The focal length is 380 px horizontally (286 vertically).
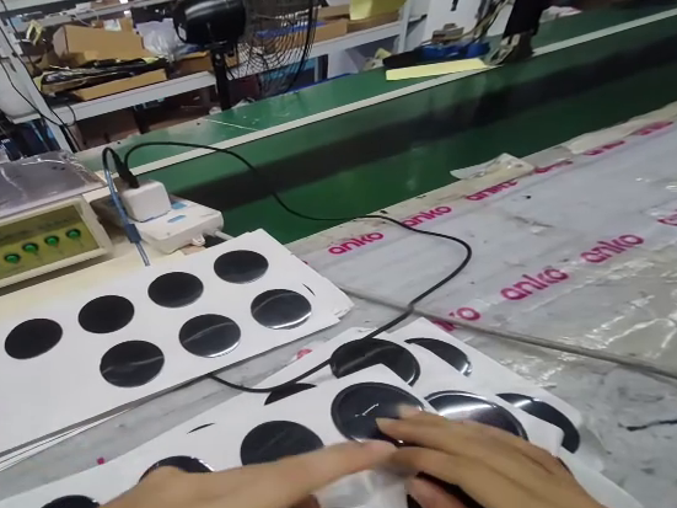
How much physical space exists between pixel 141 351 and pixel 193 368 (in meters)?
0.046

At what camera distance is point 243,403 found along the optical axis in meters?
0.246

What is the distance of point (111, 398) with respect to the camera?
22.7 cm

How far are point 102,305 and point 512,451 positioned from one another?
29.8cm

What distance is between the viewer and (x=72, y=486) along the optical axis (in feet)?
0.568

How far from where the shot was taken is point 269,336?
300 millimetres

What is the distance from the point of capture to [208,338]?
0.340m

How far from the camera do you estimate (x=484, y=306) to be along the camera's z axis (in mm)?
365

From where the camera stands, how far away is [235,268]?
343mm

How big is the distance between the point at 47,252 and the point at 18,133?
1954 mm

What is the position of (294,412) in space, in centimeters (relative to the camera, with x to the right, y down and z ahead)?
(-2.7, 13.4, 24.1)

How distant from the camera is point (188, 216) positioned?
16.07 inches

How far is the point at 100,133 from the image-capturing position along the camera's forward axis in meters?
1.890

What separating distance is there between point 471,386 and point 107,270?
0.324m

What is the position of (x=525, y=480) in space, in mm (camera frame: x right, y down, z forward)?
(73, 125, 184)

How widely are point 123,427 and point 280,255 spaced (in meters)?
0.232

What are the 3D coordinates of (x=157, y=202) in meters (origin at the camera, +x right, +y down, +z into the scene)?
(-0.193, -0.078, 0.391)
